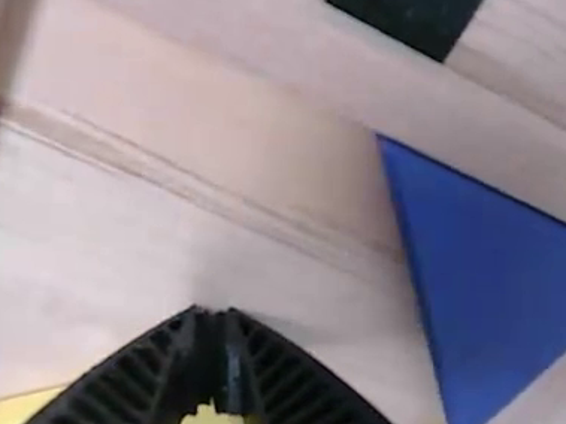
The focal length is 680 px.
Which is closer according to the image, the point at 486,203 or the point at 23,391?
the point at 486,203

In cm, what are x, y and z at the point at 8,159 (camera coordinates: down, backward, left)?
(-0.8, -10.2, 4.2)

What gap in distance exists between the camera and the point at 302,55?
3.57 inches

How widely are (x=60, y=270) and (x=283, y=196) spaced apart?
0.04 metres

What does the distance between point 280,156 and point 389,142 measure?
1.6 cm

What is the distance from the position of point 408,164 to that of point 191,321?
0.148 ft

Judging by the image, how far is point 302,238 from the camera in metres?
0.11

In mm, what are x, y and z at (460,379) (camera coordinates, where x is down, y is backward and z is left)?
(31, -124, -32)

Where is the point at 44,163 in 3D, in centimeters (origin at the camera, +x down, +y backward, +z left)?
(-0.7, -10.2, 3.6)

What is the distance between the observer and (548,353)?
121 millimetres

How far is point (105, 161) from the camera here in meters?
0.10

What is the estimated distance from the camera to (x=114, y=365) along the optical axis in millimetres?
107

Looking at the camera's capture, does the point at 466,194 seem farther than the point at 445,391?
No

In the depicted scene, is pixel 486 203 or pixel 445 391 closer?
pixel 486 203

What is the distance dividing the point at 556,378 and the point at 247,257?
0.06 metres

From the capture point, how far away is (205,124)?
0.317 feet

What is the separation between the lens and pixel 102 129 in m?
0.10

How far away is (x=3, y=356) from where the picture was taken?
0.413 feet

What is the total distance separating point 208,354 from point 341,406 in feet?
0.09

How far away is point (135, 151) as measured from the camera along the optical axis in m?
0.10

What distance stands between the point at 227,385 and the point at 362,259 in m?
0.03
